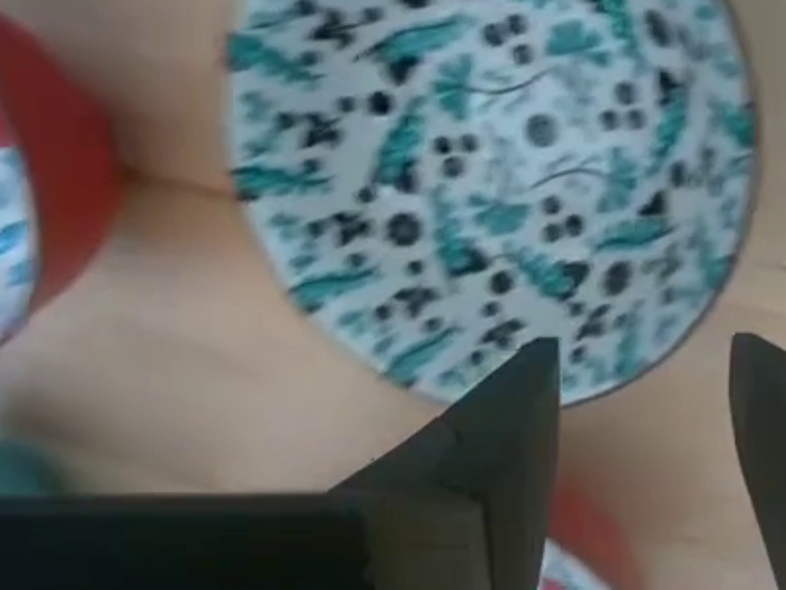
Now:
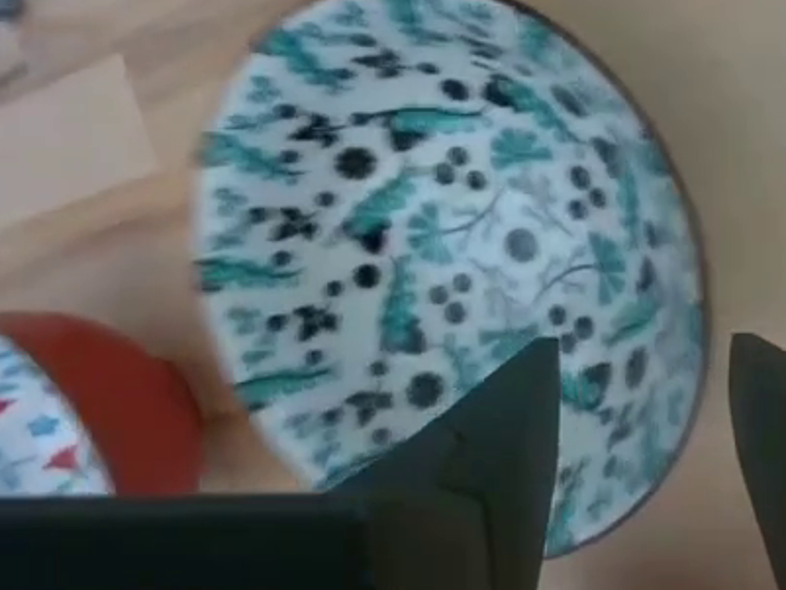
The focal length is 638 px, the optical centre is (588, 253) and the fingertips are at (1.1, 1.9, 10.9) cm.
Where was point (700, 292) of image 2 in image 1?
[732, 250]
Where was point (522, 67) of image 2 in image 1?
out of view
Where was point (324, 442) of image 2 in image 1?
[304, 250]
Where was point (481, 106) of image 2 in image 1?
out of view
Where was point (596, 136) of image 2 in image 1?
[664, 67]
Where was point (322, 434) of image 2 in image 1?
[303, 242]
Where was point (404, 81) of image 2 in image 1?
out of view
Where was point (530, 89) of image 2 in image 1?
out of view
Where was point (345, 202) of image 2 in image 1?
[388, 25]
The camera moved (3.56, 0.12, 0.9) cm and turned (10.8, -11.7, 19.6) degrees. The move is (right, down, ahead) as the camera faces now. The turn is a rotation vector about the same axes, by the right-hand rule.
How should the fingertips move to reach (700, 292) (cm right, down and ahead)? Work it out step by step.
In image 1: (732, 250)
Lens distortion: small
Without the rotation = (732, 250) rotated by (-10.8, 11.7, -19.6) degrees = (889, 298)
Disparity in x = 889 - 700 = 189 px
Pixels from centre = 889 - 588 = 301 px
Depth = (focal length × move right - pixels from centre × move ahead) / disparity = (638 × 3.56 - 301 × 0.9) / 189 = (2271.28 - 270.9) / 189 = 2000.38 / 189 = 10.6 cm
Right of the camera = (x - centre x) × depth / focal length = (700 - 588) × 10.6 / 638 = 1.9 cm
Down from the camera = (y - centre y) × depth / focal length = (292 - 253) × 10.6 / 638 = 0.6 cm
From the fingertips = (right, down, depth) - fingertips = (1.9, 0.6, 10.6) - (1.1, 1.9, 10.9) = (0.8, -1.3, -0.3) cm
Between the fingers? maybe
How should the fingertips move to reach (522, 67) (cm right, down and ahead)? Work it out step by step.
In image 1: out of view, so can't triangulate
Estimated depth ≈ 13.3 cm
Right of the camera = (x - centre x) × depth / focal length = (522 - 588) × 13.3 / 638 = -1.4 cm
Down from the camera = (y - centre y) × depth / focal length = (67 - 253) × 13.3 / 638 = -3.9 cm
From the fingertips = (right, down, depth) - fingertips = (-1.4, -3.9, 13.3) - (1.1, 1.9, 10.9) = (-2.5, -5.8, 2.4) cm
Between the fingers? no
